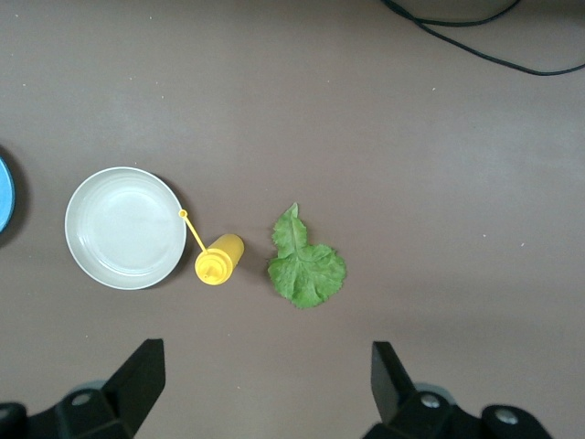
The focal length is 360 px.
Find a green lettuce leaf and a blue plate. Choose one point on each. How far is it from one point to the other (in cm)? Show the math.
Green lettuce leaf: pixel (307, 273), depth ≈ 56.8 cm
Blue plate: pixel (6, 187), depth ≈ 56.5 cm
Difference across the image ≈ 50.5 cm
Depth difference = 56.8 - 56.5 = 0.3 cm
Total distance = √(difference across the image² + depth difference²) = √(50.5² + 0.3²) = 50.5 cm
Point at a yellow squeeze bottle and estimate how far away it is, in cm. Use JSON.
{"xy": [216, 262], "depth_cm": 42.9}
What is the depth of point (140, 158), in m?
0.570
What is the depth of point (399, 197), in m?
0.564
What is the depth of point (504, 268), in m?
0.569
